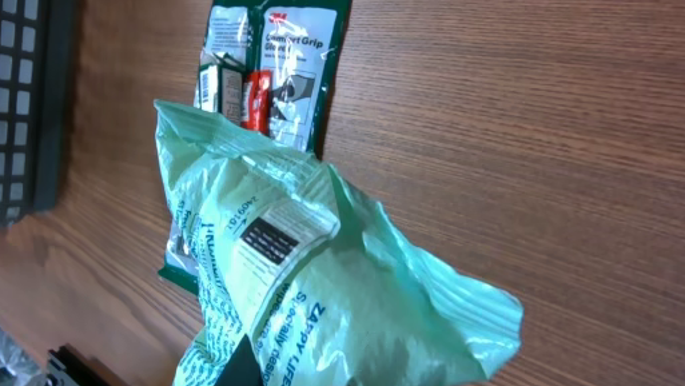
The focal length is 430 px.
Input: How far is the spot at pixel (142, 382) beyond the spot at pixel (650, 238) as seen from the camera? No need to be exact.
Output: 9 inches
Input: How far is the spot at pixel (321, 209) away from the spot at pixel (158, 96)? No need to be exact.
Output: 16 inches
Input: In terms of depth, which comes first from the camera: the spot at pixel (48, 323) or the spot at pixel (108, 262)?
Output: The spot at pixel (108, 262)
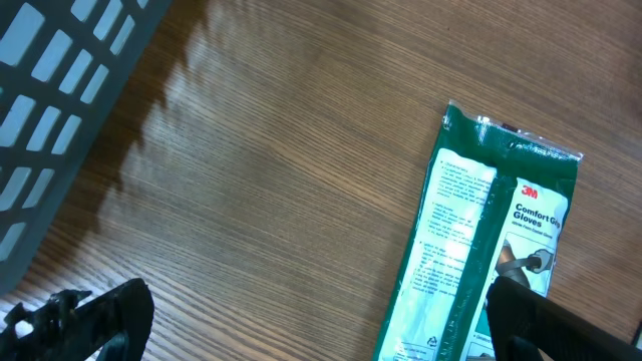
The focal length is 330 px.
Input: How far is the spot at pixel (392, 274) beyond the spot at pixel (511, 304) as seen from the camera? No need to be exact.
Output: 7 inches
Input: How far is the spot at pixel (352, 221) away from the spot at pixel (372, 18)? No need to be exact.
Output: 7 inches
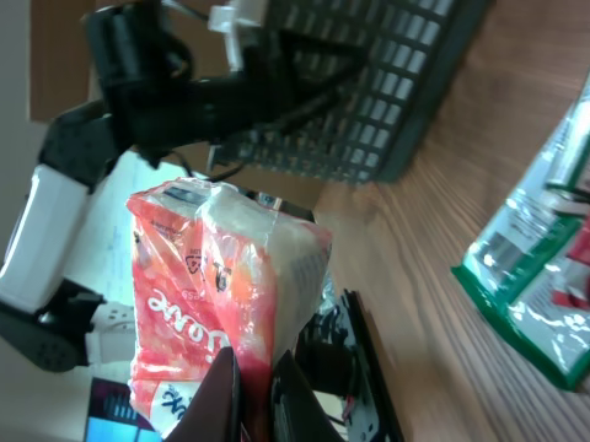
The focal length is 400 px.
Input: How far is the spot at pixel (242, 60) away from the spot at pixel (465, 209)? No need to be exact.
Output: 11 inches
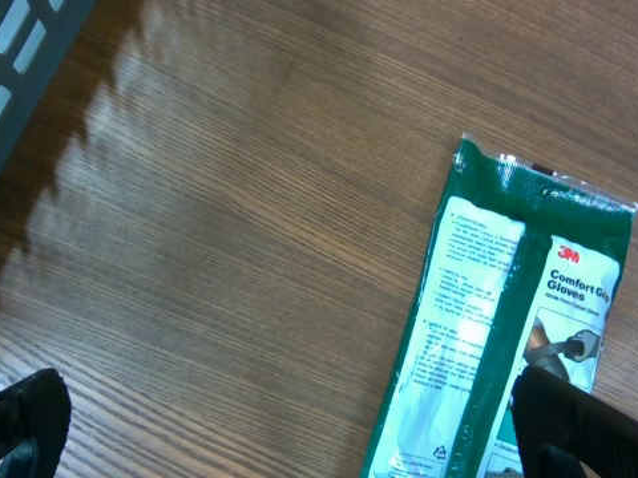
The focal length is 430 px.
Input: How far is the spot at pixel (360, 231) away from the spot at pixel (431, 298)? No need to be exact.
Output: 2 inches
